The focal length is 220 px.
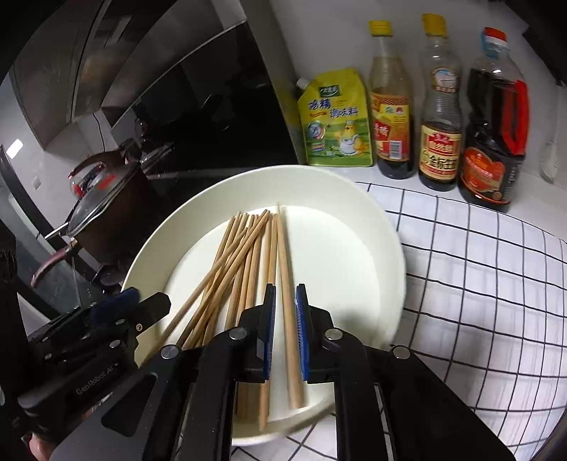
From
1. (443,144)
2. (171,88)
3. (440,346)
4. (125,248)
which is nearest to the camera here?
(440,346)

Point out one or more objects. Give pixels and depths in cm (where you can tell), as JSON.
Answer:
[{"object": "checked cloth", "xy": [478, 266]}, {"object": "yellow pouch", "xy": [335, 121], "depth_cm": 33.0}]

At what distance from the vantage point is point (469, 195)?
0.223m

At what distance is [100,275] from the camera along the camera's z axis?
300 millimetres

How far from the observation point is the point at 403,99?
0.208 meters

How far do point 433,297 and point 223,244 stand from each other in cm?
25.5

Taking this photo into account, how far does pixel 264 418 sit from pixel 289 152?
38.6 centimetres

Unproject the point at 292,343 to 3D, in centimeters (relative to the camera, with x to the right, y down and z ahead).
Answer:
(0.6, 8.5, 17.0)

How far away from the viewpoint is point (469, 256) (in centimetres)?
18.6

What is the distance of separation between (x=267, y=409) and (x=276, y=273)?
0.452ft

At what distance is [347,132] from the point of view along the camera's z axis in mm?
327

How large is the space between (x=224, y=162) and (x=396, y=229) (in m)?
0.407

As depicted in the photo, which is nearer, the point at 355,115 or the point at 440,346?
the point at 440,346

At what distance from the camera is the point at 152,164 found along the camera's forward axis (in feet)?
2.247

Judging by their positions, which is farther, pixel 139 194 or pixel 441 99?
pixel 139 194

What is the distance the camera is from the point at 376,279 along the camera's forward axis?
188 mm

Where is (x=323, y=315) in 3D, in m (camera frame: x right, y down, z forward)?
(0.017, 0.033, 0.093)

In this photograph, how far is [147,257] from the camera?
0.246 m
